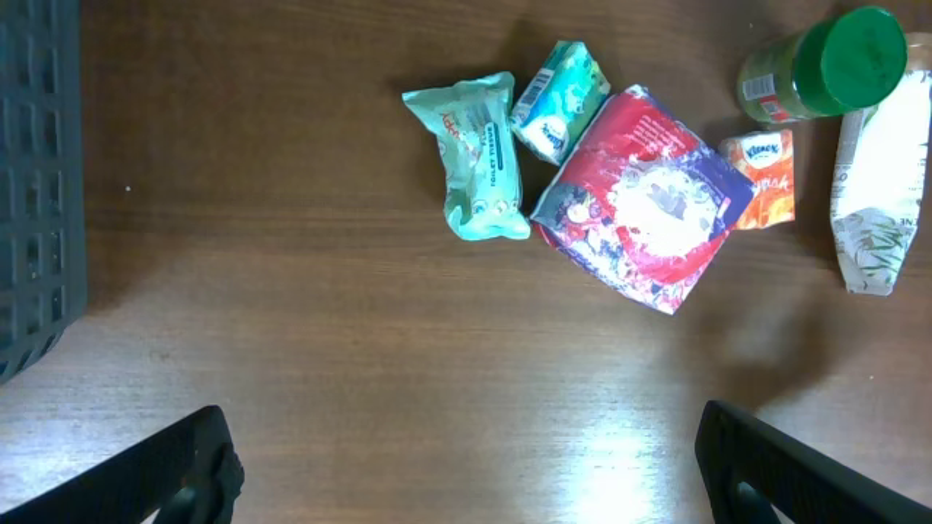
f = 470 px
fingertips to the green wipes pack near (460, 111) along approach axis: 27.3 centimeters
the grey basket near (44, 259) sideways distance from gripper: 25.9 centimeters to the left
fingertips to the grey basket along approach axis: 18.8 centimeters
the green wipes pack near (460, 111) lateral offset from jaws: 0.4 centimeters to the left
